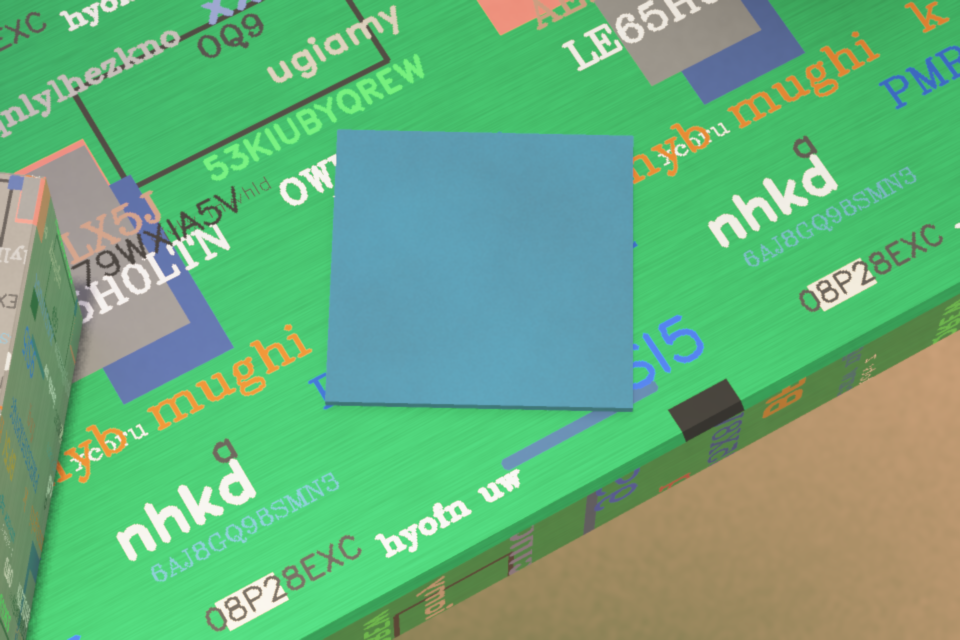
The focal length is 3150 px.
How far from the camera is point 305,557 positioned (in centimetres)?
72.8

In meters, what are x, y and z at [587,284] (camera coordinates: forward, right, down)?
(0.755, 0.026, -0.009)

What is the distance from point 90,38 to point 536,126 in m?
0.114

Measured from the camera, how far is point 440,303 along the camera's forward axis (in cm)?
75.3

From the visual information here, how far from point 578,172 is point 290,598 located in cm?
12.8

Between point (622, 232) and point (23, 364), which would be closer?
point (23, 364)

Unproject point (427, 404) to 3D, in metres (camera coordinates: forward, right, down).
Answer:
(0.743, -0.012, 0.020)

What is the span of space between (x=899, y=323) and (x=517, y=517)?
0.105 m

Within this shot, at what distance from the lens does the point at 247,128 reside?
0.775 meters

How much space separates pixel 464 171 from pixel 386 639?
0.378 feet

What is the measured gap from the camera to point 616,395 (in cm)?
74.3

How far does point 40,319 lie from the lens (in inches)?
27.41

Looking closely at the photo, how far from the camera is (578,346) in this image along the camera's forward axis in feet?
2.456

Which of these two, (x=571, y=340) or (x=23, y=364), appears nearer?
(x=23, y=364)

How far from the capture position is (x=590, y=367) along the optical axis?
2.448 ft

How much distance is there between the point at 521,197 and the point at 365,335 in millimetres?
52

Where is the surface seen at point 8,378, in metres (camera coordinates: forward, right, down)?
(0.666, -0.100, 0.012)

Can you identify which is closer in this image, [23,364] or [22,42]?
[23,364]

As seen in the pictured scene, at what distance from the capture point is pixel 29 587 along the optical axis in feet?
2.353

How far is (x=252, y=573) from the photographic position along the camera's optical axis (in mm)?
727

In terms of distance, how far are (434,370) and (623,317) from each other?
47 millimetres
